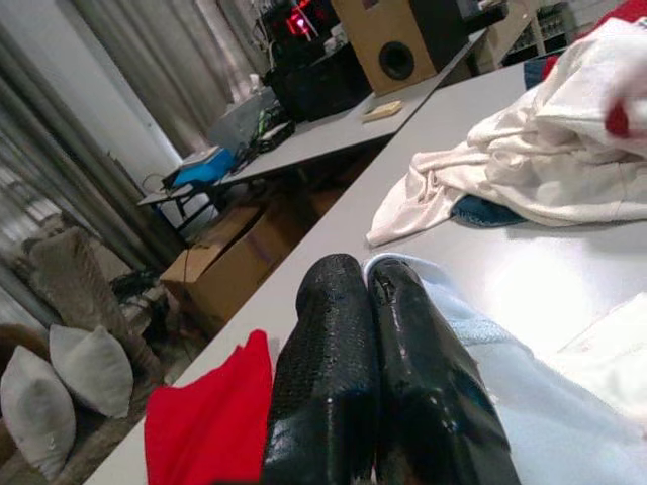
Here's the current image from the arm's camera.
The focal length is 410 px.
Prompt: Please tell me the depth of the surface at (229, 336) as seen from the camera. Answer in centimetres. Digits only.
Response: 57.2

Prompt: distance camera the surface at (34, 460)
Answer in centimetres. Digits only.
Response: 90.9

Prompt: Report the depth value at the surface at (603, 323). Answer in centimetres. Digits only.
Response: 28.5

